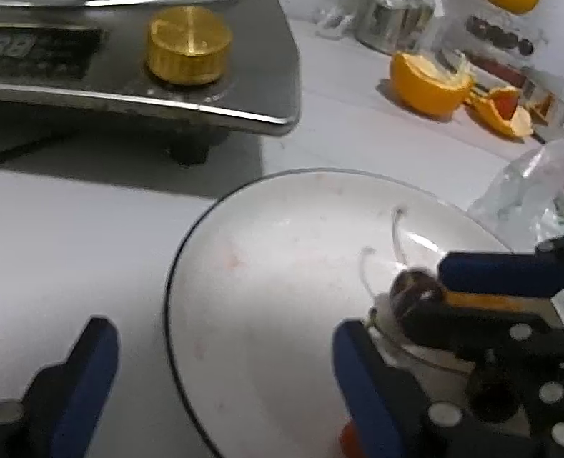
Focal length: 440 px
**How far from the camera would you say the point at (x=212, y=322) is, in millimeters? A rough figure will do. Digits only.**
160

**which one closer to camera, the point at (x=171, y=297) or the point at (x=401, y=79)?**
point at (x=171, y=297)

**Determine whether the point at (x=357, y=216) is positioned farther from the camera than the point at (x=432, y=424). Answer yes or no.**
yes

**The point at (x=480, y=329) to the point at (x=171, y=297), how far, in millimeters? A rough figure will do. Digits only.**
104

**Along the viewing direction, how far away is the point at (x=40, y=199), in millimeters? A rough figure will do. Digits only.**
203

